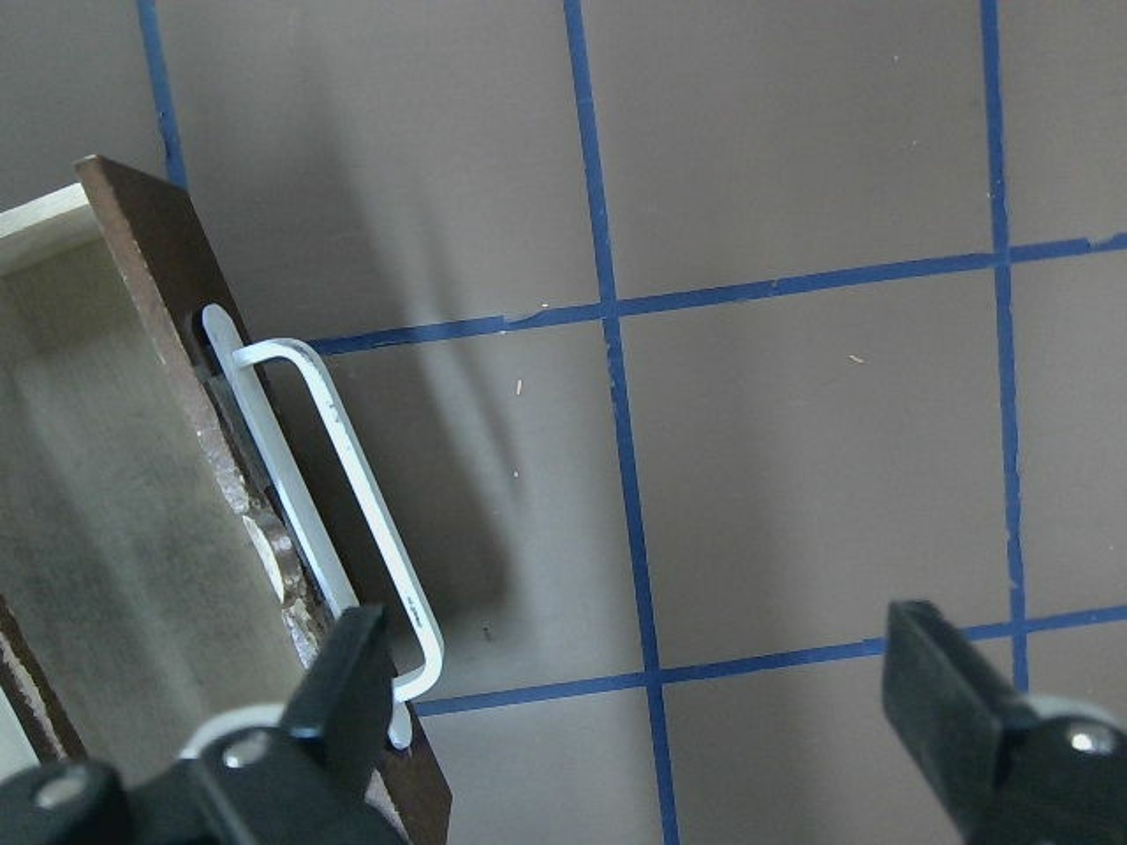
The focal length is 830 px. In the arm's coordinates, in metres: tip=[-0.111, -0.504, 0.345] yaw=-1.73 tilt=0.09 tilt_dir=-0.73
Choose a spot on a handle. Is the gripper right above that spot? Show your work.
Handle: at (374, 495)
Spot straight below the gripper: (582, 410)
Offset right in the image: about -0.091 m
Offset up in the image: about -0.016 m
Image right, in the arm's axes = (cos(yaw), sin(yaw)) = (cos(-1.73), sin(-1.73)) = (-0.159, -0.987)
Image up, in the arm's axes = (-sin(yaw), cos(yaw)) = (0.987, -0.159)
Move = offset right * image right + offset up * image up = -0.091 * (-0.159, -0.987) + (-0.016) * (0.987, -0.159) = (-0.001, 0.092) m
Goal = tip + move = (-0.111, -0.504) + (-0.001, 0.092) = (-0.112, -0.412) m
Distance to move = sqrt((-0.001)^2 + 0.092^2) = 0.092 m
Lined up (within 0.02 m)? 0.092 >= 0.02, so no
